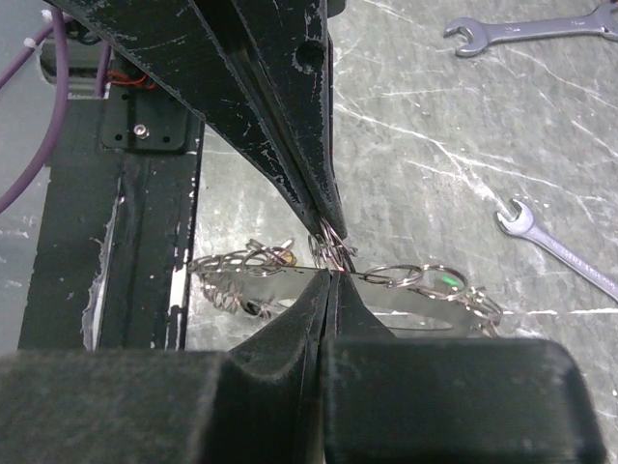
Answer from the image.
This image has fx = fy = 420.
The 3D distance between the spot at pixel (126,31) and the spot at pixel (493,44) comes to 44 centimeters.
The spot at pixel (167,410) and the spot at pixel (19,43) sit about 49 centimeters from each other.
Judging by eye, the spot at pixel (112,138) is 38 centimeters from the camera.
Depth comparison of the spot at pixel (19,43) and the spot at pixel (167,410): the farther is the spot at pixel (19,43).
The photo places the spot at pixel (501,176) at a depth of 38 centimeters.
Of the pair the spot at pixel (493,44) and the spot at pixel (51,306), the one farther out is the spot at pixel (493,44).
